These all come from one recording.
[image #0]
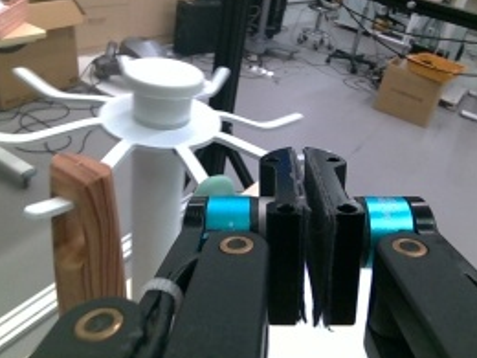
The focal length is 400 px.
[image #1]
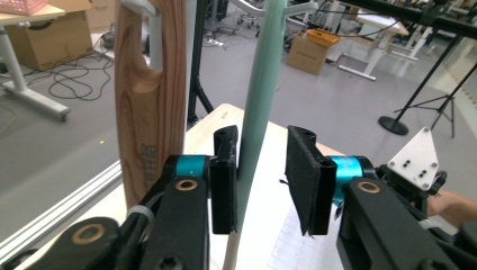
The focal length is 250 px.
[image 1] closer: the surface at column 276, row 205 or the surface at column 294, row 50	surface at column 276, row 205
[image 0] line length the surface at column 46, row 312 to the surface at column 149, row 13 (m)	2.5
